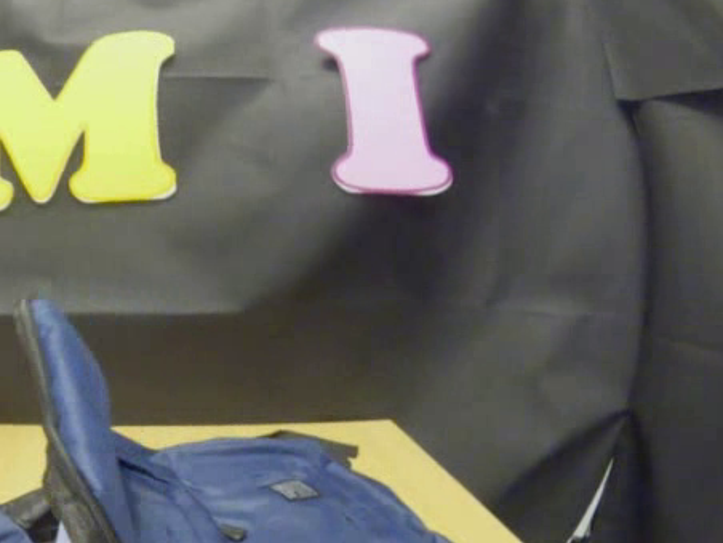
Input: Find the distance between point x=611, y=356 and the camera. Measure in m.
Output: 0.783 meters
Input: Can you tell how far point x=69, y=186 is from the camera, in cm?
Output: 63.4 centimeters
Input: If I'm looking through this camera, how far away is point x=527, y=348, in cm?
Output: 77.5 centimeters
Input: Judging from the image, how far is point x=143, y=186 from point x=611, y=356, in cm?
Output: 74.6 centimeters
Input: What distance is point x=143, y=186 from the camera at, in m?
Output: 0.655 meters
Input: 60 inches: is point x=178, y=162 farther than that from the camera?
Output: no
